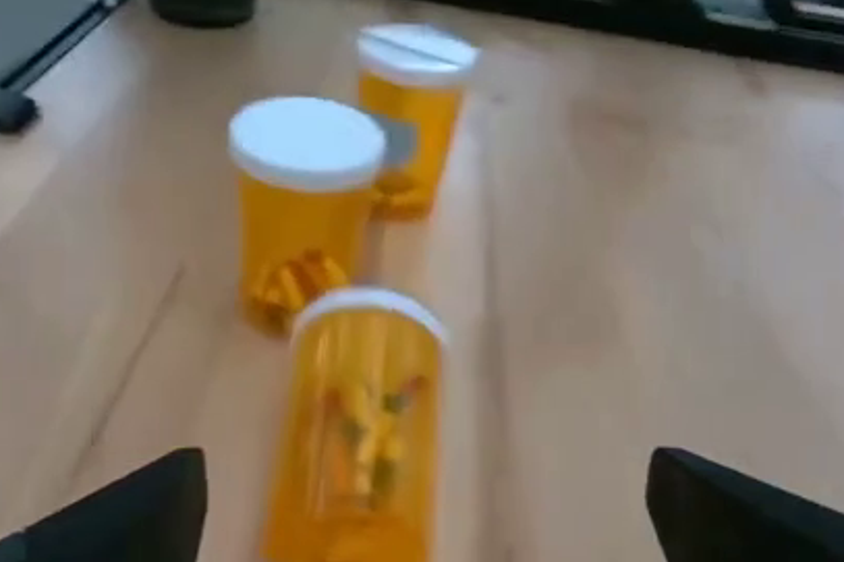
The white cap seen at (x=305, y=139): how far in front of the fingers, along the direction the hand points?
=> 0.105 m
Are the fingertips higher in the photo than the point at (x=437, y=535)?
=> Yes
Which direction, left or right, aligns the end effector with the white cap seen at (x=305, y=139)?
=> Left
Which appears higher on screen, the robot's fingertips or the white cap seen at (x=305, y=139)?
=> The white cap seen at (x=305, y=139)
